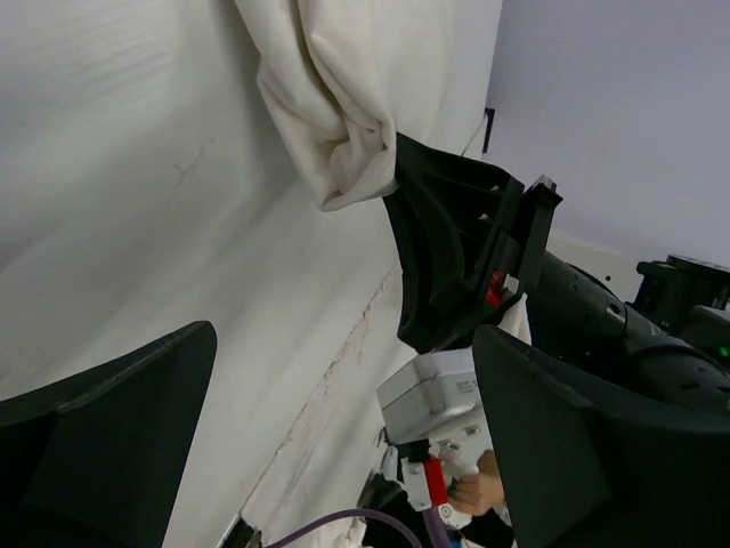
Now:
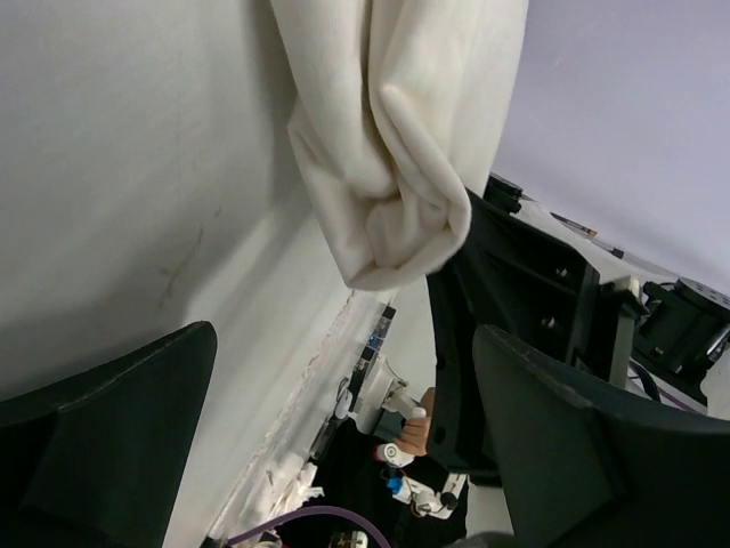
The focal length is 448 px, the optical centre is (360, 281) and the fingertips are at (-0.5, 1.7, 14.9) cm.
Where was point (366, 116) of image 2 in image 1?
[307, 61]
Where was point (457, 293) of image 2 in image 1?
[408, 208]
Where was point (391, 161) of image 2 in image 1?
[334, 101]
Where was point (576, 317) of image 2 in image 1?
[500, 208]
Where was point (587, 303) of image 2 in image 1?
[512, 201]
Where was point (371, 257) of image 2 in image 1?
[335, 187]
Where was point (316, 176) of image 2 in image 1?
[281, 116]
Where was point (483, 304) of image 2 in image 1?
[426, 209]
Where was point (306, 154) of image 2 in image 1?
[272, 99]
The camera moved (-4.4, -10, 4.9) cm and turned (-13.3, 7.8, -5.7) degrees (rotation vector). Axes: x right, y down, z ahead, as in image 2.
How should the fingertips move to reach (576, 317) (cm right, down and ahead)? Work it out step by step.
In image 1: (500, 208)
Lens distortion: small
Without the rotation = (500, 208) rotated by (13.3, -7.8, 5.7) degrees = (454, 112)
Disparity in y = 112 - 317 = -205 px
Pixels from centre = 112 - 281 = -169 px
Depth = (focal length * move down - pixels from centre * move ahead) / disparity = (448 * (-10) - (-169) * 4.9) / (-205) = (-4480 - (-828.1)) / (-205) = -3651.9 / (-205) = 17.8 cm
Right of the camera = (x - centre x) * depth / focal length = (576 - 360) * 17.8 / 448 = 8.6 cm
Down from the camera = (y - centre y) * depth / focal length = (317 - 281) * 17.8 / 448 = 1.4 cm
From the fingertips = (right, down, depth) - fingertips = (8.6, 1.4, 17.8) - (-0.5, 1.7, 14.9) = (9.1, -0.3, 2.9) cm
Between the fingers? no
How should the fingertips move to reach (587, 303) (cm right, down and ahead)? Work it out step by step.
In image 1: (512, 201)
Lens distortion: small
Without the rotation = (512, 201) rotated by (13.3, -7.8, 5.7) degrees = (467, 106)
Disparity in y = 106 - 303 = -197 px
Pixels from centre = 106 - 281 = -175 px
Depth = (focal length * move down - pixels from centre * move ahead) / disparity = (448 * (-10) - (-175) * 4.9) / (-197) = (-4480 - (-857.5)) / (-197) = -3622.5 / (-197) = 18.4 cm
Right of the camera: about 9.5 cm
Down from the camera: about 0.9 cm
From the fingertips = (right, down, depth) - fingertips = (9.5, 0.9, 18.4) - (-0.5, 1.7, 14.9) = (10.0, -0.8, 3.5) cm
Between the fingers? no
